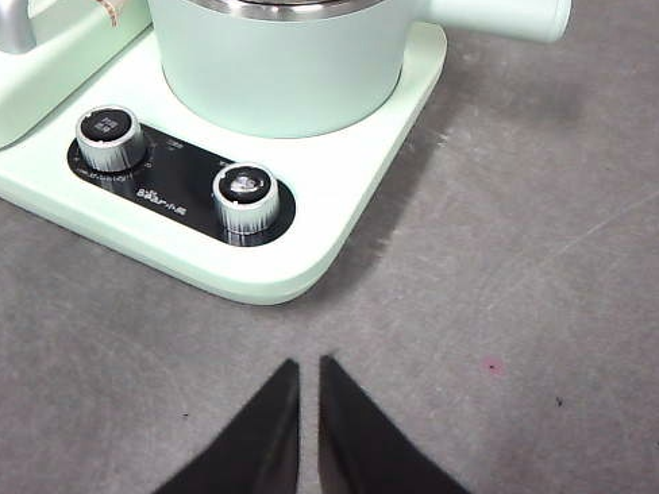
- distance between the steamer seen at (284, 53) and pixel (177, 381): 17.9 cm.
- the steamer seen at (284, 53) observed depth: 30.3 cm.
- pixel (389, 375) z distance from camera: 33.1 cm.
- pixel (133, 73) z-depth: 37.5 cm.
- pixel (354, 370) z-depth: 33.2 cm.
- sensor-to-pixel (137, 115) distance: 35.6 cm.
